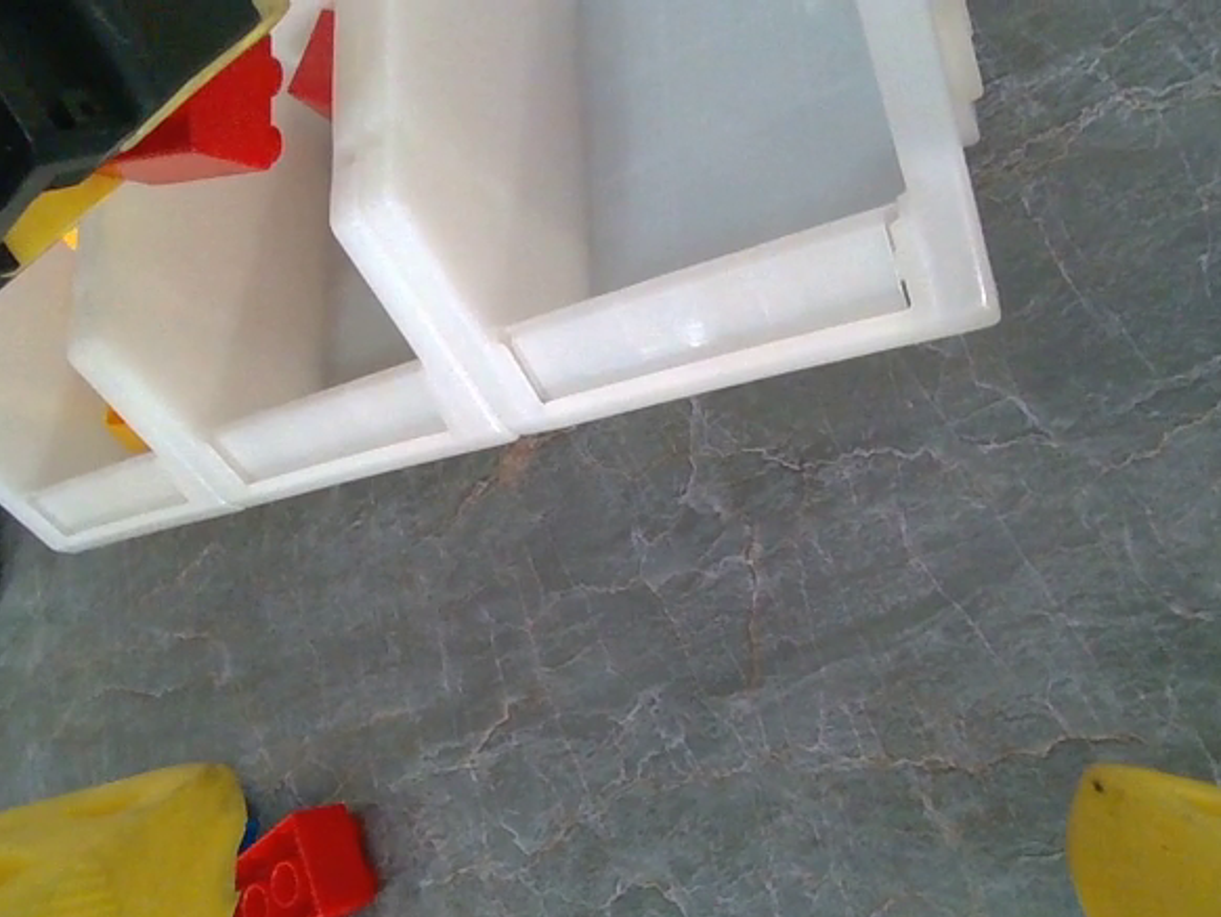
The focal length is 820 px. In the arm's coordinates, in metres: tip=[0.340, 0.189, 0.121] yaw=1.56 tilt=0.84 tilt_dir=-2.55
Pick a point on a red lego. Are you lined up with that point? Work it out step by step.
Red lego: at (303, 880)
Going straight down, the gripper lands at: (914, 739)
Error right in the image ~ -0.174 m
Error up in the image ~ -0.045 m
Image right, in the arm's axes = (cos(yaw), sin(yaw)) = (cos(1.56), sin(1.56)) = (0.011, 1.000)
Image up, in the arm's axes = (-sin(yaw), cos(yaw)) = (-1.000, 0.011)
Move = error right * image right + error up * image up = -0.174 * (0.011, 1.000) + (-0.045) * (-1.000, 0.011) = (0.043, -0.174) m
New position = tip + move = (0.340, 0.189) + (0.043, -0.174) = (0.383, 0.015) m
Distance to move = sqrt(0.043**2 + (-0.174)**2) = 0.179 m
Lined up (within 0.02 m)? 0.179 >= 0.02, so no
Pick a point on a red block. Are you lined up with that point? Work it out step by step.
Red block: at (219, 135)
Going straight down, the gripper lands at: (914, 739)
Error right in the image ~ -0.121 m
Error up in the image ~ 0.137 m
Image right, in the arm's axes = (cos(yaw), sin(yaw)) = (cos(1.56), sin(1.56)) = (0.011, 1.000)
Image up, in the arm's axes = (-sin(yaw), cos(yaw)) = (-1.000, 0.011)
Move = error right * image right + error up * image up = -0.121 * (0.011, 1.000) + 0.137 * (-1.000, 0.011) = (-0.138, -0.119) m
New position = tip + move = (0.340, 0.189) + (-0.138, -0.119) = (0.202, 0.070) m
Distance to move = sqrt((-0.138)**2 + (-0.119)**2) = 0.182 m
Lined up (within 0.02 m)? 0.182 >= 0.02, so no
